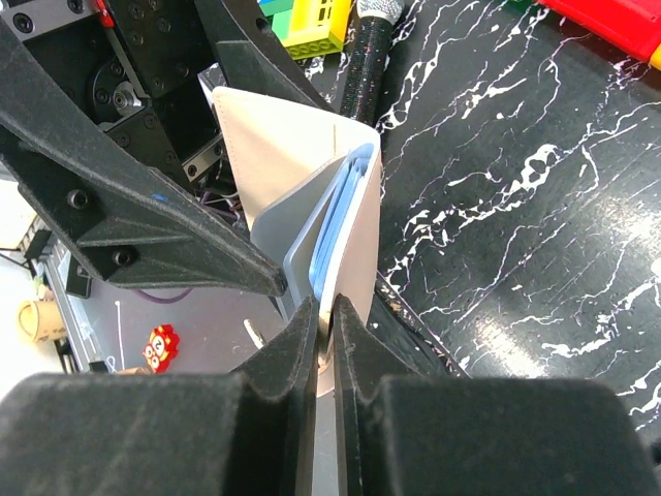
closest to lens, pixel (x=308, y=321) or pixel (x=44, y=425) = Pixel (x=44, y=425).
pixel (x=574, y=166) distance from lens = 348 mm.
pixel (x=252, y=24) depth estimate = 172 mm.
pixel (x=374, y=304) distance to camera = 449 mm.
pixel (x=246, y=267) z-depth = 137 mm.
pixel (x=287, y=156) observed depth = 182 mm.
